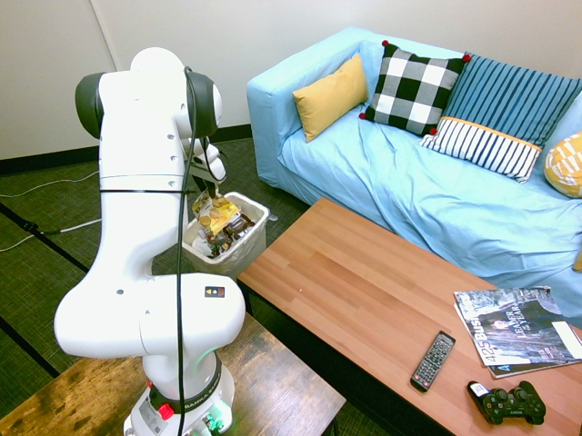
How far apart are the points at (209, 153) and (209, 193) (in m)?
0.183
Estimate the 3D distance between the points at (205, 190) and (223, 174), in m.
0.148
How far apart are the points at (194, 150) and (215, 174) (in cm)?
13.9
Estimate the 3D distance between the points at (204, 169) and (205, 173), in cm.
1.7
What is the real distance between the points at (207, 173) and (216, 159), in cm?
5.6
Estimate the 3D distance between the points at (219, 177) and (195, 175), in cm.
12.3
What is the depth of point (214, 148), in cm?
106.3
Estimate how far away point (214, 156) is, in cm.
105.8
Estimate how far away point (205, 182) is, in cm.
115.7
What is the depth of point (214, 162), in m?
1.064
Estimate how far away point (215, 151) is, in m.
1.058
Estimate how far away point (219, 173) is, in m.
1.086
